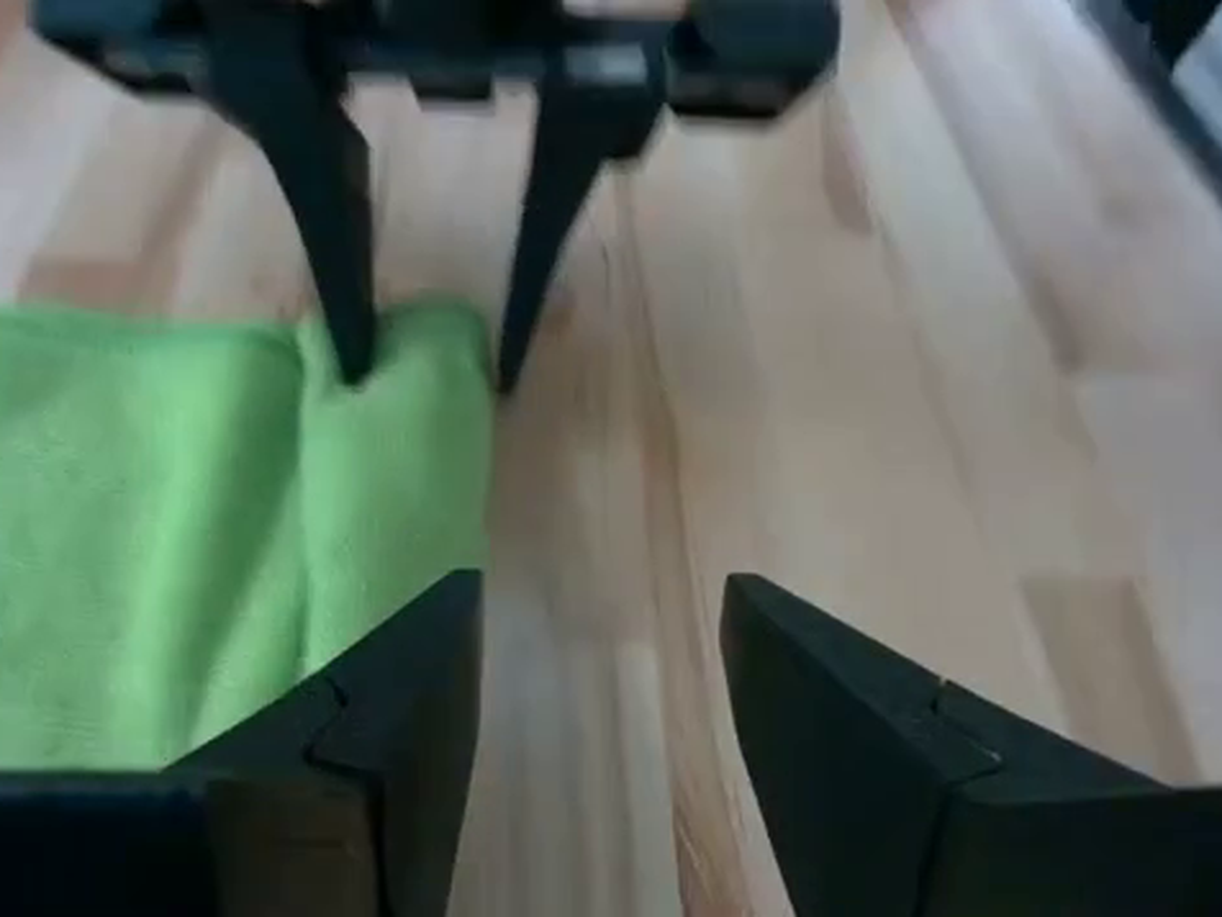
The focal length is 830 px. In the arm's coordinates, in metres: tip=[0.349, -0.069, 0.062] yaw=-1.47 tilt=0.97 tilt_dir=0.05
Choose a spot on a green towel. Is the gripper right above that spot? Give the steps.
Green towel: at (78, 517)
Where the gripper would land: (568, 776)
Gap right in the image ≈ -0.115 m
Gap up in the image ≈ 0.056 m
Image right, in the arm's axes = (cos(yaw), sin(yaw)) = (cos(-1.47), sin(-1.47)) = (0.101, -0.995)
Image up, in the arm's axes = (-sin(yaw), cos(yaw)) = (0.995, 0.101)
Move = gap right × image right + gap up × image up = -0.115 × (0.101, -0.995) + 0.056 × (0.995, 0.101) = (0.044, 0.120) m
Goal = tip + move = (0.349, -0.069) + (0.044, 0.120) = (0.393, 0.051) m
Length of the move = √(0.044² + 0.120²) = 0.128 m
Lined up (within 0.02 m)? 0.128 ≥ 0.02, so no
